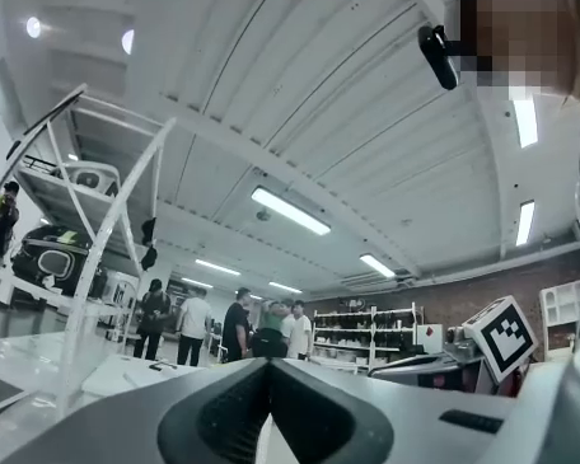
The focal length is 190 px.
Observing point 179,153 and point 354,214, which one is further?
point 354,214

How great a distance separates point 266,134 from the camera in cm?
189.2

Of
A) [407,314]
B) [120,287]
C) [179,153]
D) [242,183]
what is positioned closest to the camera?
[120,287]

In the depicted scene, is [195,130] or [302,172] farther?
[302,172]

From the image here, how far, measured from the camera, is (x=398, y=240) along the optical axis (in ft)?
10.823

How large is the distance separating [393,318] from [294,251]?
2.638 meters

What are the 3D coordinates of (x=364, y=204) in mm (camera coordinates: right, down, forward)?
(1020, -398, 2629)

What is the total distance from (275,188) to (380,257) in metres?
2.690

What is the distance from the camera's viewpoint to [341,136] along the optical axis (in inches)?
72.74

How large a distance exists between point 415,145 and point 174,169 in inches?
110.57

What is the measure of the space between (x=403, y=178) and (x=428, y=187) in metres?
0.376

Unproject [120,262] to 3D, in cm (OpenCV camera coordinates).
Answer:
(-147.9, 21.9, 130.3)

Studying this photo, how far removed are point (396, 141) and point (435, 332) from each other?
3479 mm

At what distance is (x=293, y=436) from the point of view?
64 mm

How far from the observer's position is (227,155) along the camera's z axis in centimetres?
213.3

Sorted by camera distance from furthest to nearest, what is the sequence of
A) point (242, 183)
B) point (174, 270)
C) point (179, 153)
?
1. point (174, 270)
2. point (242, 183)
3. point (179, 153)

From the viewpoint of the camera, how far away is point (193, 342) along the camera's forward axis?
2391 millimetres

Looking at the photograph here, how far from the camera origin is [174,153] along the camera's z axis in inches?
81.42

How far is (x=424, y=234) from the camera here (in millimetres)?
3027

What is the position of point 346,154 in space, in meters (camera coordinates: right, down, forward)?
(0.602, -0.827, 2.012)

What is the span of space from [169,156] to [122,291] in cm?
168.3

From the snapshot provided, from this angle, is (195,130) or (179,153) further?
(179,153)

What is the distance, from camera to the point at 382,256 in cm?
384.2
